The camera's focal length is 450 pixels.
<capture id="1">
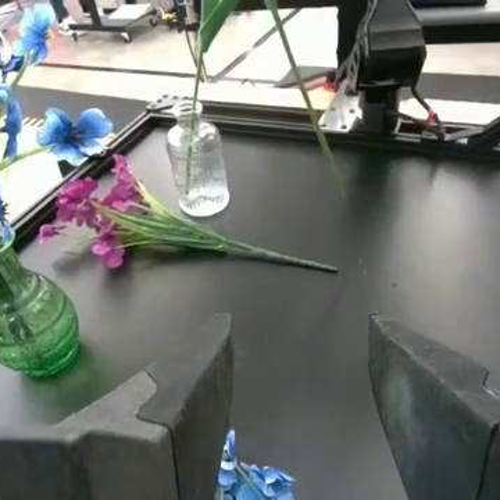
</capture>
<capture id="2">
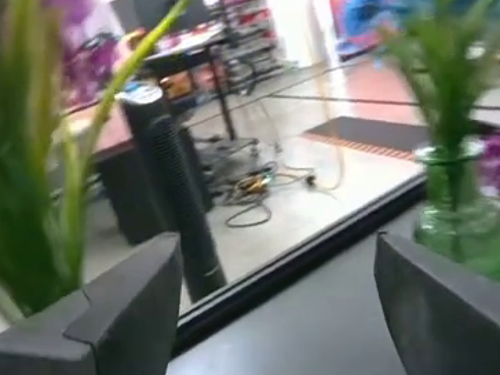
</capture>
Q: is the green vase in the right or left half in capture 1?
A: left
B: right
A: A
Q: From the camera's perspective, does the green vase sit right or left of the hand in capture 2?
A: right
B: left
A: A
